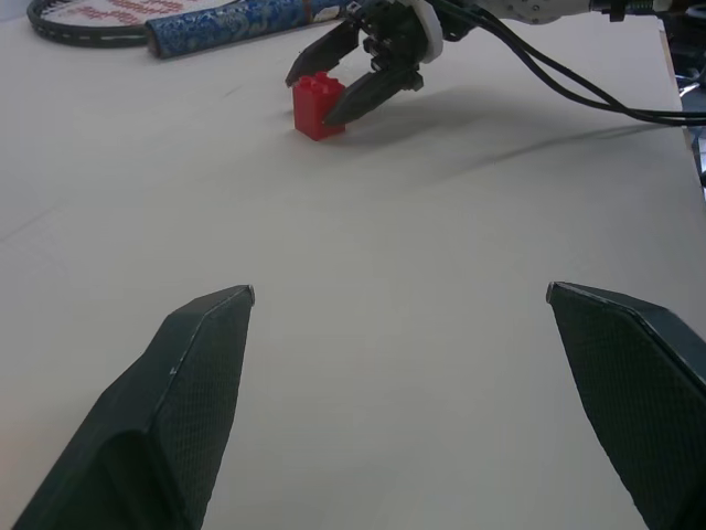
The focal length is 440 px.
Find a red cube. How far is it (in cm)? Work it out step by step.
Location: (317, 93)
Endpoints: (318, 73), (318, 139)
Apparent size = 139 - 73 = 66 px
Real size: about 5.0 cm
Distance from the camera = focal length * real size / apparent size = 440 * 5.0 / 66 = 33.3 cm
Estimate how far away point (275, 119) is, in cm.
35.4
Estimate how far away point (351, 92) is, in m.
0.323
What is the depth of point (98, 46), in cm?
47.7
